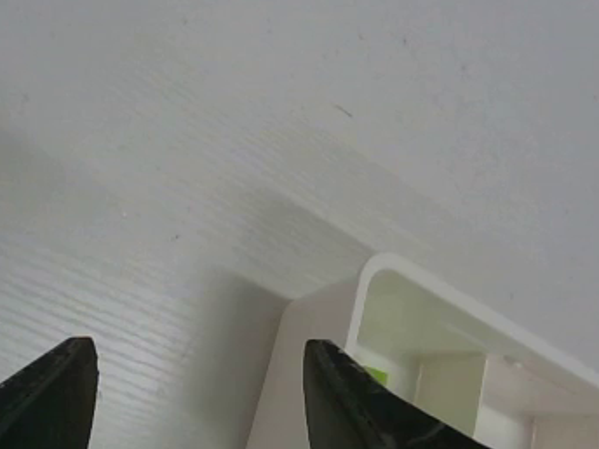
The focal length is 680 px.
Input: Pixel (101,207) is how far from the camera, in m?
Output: about 0.251 m
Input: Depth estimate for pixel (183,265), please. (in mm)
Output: about 266 mm
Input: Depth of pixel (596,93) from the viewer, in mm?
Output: about 476 mm
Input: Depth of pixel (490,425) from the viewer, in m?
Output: about 0.343 m
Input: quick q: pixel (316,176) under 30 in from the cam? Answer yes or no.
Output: yes
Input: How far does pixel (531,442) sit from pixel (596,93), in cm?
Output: about 24.4 cm
